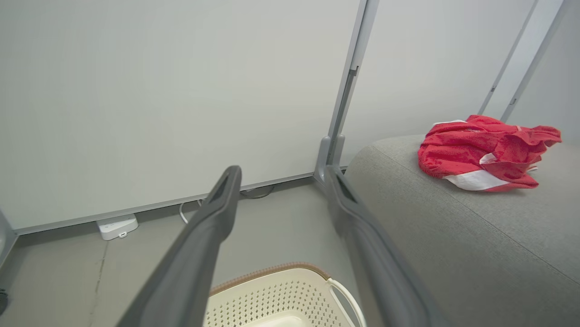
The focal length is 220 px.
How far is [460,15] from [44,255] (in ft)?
5.258

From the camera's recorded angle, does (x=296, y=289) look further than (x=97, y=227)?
No

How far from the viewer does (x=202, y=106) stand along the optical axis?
0.580 meters

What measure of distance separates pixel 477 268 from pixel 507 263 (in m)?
0.045

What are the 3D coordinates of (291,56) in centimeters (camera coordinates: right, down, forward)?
(1.0, -28.0, 62.6)

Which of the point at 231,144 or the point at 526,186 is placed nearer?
the point at 526,186

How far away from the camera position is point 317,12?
23.60 inches

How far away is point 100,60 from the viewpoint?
43.6 cm

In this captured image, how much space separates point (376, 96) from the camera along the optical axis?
86.7 centimetres

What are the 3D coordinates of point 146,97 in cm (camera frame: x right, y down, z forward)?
(-32.9, -13.6, 50.8)

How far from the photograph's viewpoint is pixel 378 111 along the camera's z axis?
91.9 centimetres

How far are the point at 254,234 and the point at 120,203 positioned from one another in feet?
1.277

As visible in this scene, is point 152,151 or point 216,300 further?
point 152,151

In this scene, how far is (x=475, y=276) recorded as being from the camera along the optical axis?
35.7 cm

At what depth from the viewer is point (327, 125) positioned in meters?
0.822

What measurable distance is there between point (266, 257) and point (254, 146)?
336 millimetres

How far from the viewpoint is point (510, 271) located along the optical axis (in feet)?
1.046

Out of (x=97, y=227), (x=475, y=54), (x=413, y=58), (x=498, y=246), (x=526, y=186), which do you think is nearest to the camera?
(x=498, y=246)

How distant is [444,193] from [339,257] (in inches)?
14.46

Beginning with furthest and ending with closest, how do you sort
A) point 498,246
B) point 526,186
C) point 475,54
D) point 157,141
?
point 475,54 → point 157,141 → point 526,186 → point 498,246

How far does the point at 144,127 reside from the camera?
53.8 cm

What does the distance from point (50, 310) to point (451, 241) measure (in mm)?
831

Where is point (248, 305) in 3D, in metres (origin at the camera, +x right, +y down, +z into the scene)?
(-0.081, 0.306, 0.445)
